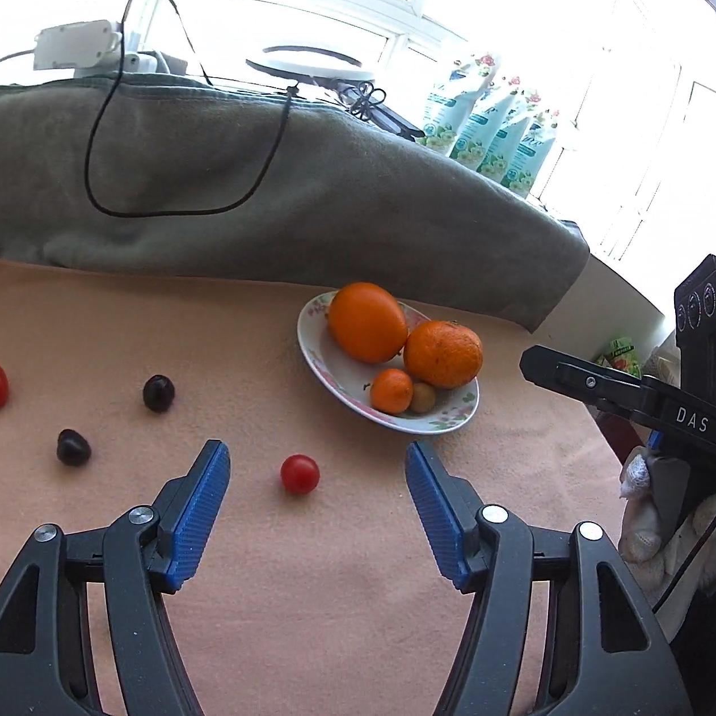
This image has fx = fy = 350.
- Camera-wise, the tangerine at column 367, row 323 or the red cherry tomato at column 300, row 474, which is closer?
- Comparing the tangerine at column 367, row 323 and the red cherry tomato at column 300, row 474, the smaller distance from the camera belongs to the red cherry tomato.
